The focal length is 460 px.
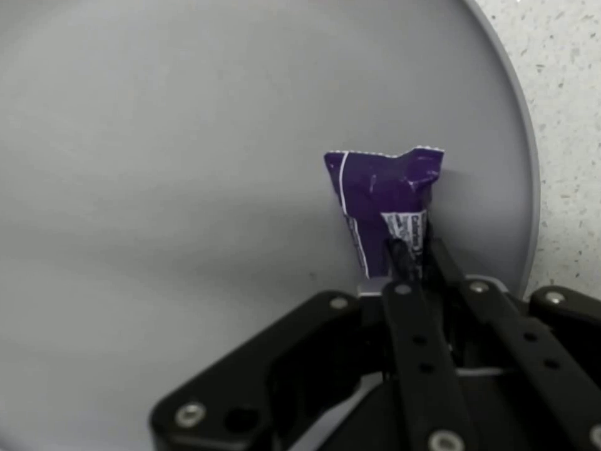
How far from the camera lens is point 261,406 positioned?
8.7cm

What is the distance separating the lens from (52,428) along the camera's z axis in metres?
0.215

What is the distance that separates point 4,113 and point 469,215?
0.187 meters

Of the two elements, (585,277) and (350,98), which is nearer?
(350,98)

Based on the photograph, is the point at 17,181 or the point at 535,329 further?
the point at 17,181

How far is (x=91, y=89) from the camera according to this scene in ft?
0.574

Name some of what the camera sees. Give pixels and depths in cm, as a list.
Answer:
- round grey plate (177,124): 18.0 cm
- purple packet (387,181): 15.8 cm

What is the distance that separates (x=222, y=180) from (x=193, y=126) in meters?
0.024

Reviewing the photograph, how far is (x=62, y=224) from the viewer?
190mm

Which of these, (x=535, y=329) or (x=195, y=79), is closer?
(x=535, y=329)

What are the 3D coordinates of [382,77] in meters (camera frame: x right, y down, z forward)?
(0.032, -0.058, 0.175)

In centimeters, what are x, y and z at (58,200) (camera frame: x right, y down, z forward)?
(-9.5, -1.0, 18.7)

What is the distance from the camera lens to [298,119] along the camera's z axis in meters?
0.180

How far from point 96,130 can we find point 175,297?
0.075 meters

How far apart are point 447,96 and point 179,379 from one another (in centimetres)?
17.1

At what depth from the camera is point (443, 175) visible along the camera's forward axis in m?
0.188

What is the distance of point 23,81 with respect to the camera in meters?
0.173

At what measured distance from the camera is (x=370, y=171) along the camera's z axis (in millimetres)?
162
